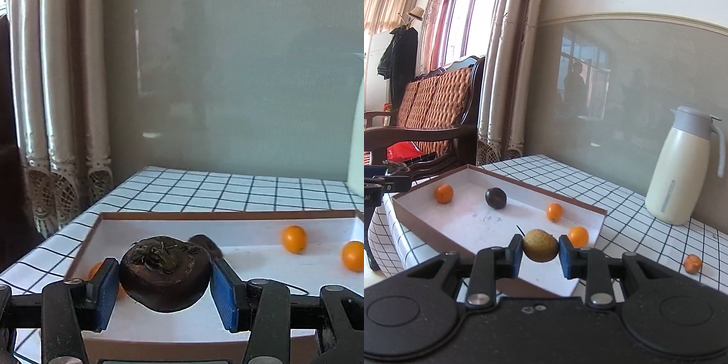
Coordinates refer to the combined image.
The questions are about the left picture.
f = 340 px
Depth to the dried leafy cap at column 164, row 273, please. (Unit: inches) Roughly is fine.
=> From where the picture was taken, the dried leafy cap at column 164, row 273 is about 5 in away.
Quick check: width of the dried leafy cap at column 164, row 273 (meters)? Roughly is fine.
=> The real-world width of the dried leafy cap at column 164, row 273 is close to 0.04 m.
